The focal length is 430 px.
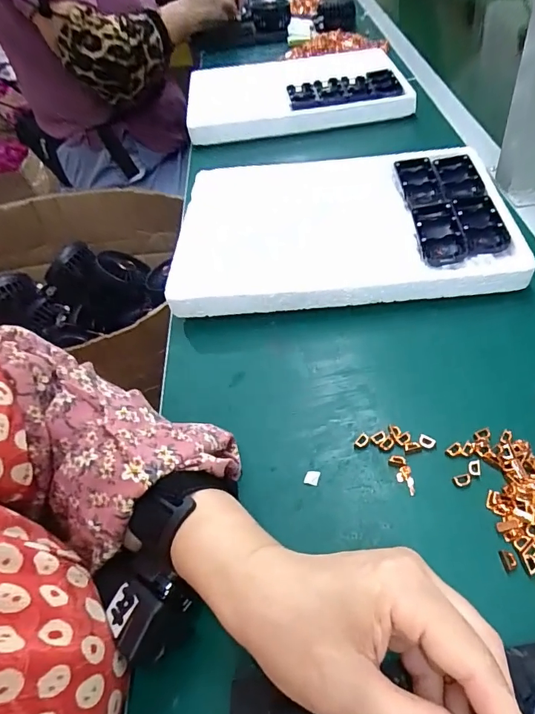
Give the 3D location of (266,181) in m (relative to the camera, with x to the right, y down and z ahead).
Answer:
(0.010, -0.209, 0.582)

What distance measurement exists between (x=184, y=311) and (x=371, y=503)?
261 millimetres

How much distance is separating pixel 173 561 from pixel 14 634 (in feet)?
0.227

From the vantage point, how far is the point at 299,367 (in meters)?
0.388

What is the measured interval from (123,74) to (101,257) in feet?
1.986

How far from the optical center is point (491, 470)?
0.278 metres

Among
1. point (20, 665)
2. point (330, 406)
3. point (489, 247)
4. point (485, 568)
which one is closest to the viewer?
point (20, 665)

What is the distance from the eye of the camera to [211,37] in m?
1.596

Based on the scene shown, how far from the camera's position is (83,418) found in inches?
11.36

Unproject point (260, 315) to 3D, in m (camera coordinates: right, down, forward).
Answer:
(0.000, -0.035, 0.442)

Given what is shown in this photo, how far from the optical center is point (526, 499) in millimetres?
254

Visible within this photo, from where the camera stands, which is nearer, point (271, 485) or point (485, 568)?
point (485, 568)

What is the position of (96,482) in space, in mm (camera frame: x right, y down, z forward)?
(-91, 73, 255)

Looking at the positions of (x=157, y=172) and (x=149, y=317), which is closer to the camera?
(x=149, y=317)

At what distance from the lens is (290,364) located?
39.5cm

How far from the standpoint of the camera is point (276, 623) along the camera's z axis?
0.169 metres

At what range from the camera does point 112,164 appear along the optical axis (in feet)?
4.319

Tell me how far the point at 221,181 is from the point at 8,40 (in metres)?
0.979

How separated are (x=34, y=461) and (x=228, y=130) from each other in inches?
26.47

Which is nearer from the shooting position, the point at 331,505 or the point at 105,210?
the point at 331,505

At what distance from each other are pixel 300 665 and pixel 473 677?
66 mm

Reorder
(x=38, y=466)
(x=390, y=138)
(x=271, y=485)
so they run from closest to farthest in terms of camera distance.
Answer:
(x=38, y=466)
(x=271, y=485)
(x=390, y=138)

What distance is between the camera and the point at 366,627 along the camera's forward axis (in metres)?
0.155
